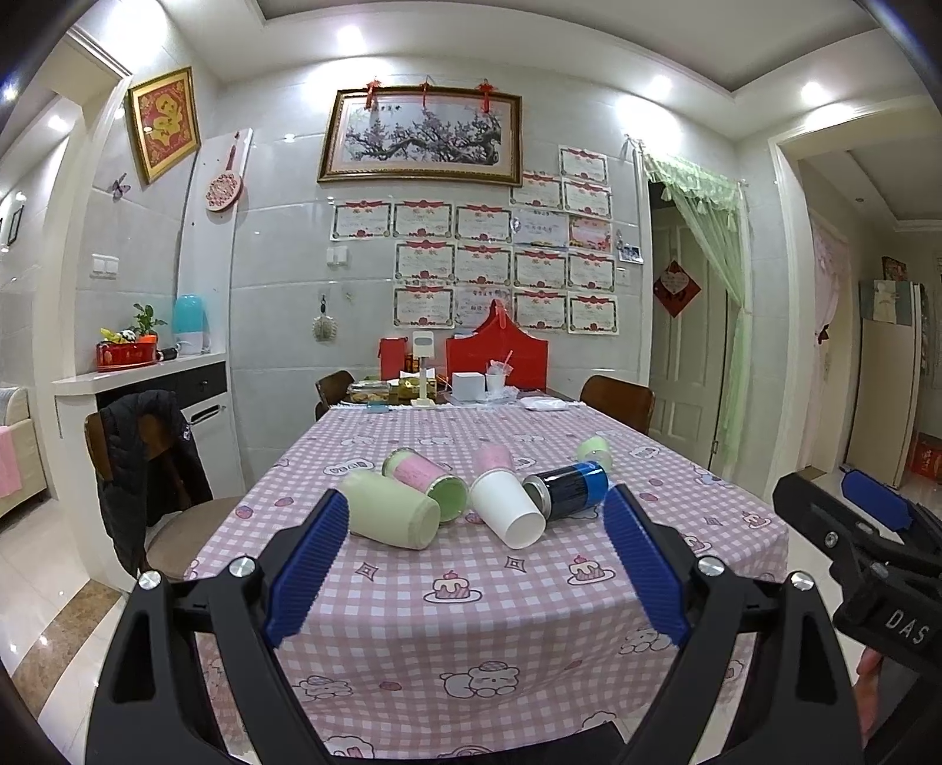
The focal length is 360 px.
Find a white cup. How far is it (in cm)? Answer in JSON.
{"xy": [501, 503], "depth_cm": 40.1}
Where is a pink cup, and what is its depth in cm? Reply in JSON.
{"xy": [492, 455], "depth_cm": 55.1}
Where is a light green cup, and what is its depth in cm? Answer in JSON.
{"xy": [394, 514], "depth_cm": 36.3}
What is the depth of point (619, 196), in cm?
161.8
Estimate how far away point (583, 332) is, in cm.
171.2
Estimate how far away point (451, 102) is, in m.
1.391
